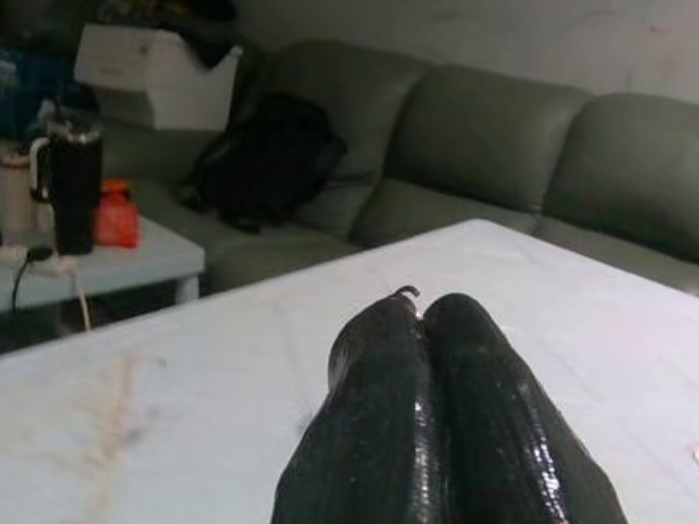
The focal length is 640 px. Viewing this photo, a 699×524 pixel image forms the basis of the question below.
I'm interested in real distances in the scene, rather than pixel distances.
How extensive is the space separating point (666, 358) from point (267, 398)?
1.236 ft

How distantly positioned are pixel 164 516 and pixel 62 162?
978 mm

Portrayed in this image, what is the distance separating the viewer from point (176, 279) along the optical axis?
4.383ft

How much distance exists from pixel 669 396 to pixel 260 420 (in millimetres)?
326

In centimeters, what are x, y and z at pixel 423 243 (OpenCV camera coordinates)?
(9.1, -2.3, 78.8)

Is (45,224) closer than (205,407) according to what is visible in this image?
No

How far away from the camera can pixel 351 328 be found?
92 mm

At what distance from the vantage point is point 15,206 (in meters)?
1.252

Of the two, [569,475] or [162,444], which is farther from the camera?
[162,444]

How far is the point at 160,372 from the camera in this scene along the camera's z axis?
16.03 inches

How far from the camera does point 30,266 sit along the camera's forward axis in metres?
1.092

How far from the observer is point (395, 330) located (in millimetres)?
84

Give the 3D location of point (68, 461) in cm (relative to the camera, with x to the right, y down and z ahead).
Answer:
(-14.0, 10.0, 31.9)

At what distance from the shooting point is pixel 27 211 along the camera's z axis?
126.2cm

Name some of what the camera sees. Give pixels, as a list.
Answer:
- thin dark curl (404, 290)

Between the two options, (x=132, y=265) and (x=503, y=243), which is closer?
(x=503, y=243)

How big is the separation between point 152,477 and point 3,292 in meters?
0.850

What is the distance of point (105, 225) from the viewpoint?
4.122ft
